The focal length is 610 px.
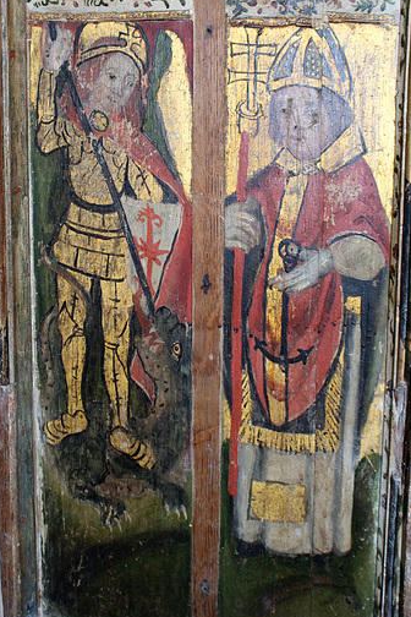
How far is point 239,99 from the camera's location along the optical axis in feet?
6.94

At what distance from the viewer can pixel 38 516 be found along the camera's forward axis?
238 cm

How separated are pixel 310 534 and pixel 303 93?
1.59 m

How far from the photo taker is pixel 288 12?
2.05m

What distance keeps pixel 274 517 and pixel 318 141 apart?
4.52ft

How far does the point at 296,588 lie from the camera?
235 cm

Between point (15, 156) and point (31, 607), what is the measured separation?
5.64 feet

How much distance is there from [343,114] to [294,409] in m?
1.06

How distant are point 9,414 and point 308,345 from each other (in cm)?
112

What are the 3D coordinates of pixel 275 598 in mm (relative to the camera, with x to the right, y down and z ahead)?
(263, 1084, 2355)

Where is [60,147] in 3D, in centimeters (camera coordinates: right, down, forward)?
(-53, -58, 218)

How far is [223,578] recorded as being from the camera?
2353mm

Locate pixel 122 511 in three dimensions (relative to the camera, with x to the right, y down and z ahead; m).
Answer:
(-0.31, 0.77, 2.35)

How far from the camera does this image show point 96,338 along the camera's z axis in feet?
7.46

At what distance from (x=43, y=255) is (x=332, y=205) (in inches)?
42.0

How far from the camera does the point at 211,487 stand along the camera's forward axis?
7.59 ft

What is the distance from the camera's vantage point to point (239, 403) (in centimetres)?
227

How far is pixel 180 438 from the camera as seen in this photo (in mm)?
2310
